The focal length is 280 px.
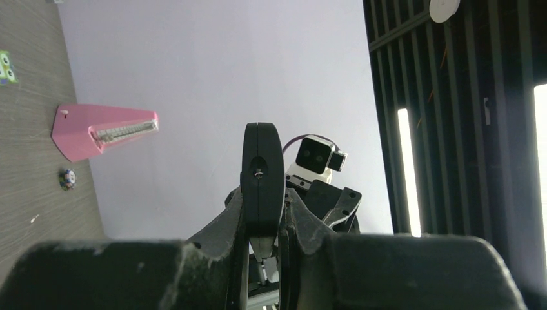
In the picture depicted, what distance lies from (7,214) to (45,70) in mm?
331

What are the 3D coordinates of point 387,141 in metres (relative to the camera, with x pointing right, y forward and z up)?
(1.142, 2.789, 0.147)

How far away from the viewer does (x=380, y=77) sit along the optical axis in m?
2.739

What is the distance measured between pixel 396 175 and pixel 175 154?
2.455 metres

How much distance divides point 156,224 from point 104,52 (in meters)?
0.507

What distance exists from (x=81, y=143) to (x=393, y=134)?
2668 mm

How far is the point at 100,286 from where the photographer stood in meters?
0.031

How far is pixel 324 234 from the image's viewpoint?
0.080 meters

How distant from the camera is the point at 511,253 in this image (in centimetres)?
177.1

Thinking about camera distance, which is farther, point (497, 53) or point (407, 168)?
point (407, 168)

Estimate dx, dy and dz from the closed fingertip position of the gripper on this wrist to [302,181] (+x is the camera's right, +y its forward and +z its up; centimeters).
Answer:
(4.0, 20.7, -1.4)

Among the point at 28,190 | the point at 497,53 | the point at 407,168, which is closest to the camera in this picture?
the point at 28,190

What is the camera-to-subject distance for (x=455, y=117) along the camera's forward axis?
6.599 feet

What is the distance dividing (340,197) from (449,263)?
0.952 feet

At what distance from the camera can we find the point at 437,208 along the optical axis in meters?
2.419

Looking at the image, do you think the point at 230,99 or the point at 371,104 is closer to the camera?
the point at 230,99

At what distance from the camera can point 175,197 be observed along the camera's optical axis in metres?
0.830

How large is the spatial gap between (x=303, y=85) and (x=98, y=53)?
610 millimetres

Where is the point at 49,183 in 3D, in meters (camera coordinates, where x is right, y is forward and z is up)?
(-0.425, 0.522, -0.053)

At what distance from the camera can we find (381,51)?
2.655m

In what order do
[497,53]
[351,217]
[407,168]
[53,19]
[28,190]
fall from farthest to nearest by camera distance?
[407,168] → [497,53] → [53,19] → [28,190] → [351,217]

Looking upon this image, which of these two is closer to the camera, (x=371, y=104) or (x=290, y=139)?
(x=290, y=139)

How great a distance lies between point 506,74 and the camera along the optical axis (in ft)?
5.415

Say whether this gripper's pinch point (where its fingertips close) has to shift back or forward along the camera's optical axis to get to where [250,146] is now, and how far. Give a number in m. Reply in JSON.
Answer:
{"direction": "back", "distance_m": 0.056}

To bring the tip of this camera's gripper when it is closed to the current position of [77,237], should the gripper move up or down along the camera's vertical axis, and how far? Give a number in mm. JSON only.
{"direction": "down", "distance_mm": 159}

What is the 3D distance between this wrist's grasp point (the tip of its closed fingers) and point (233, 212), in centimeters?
5.0

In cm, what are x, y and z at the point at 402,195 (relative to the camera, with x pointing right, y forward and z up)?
(126.1, 270.5, -38.6)
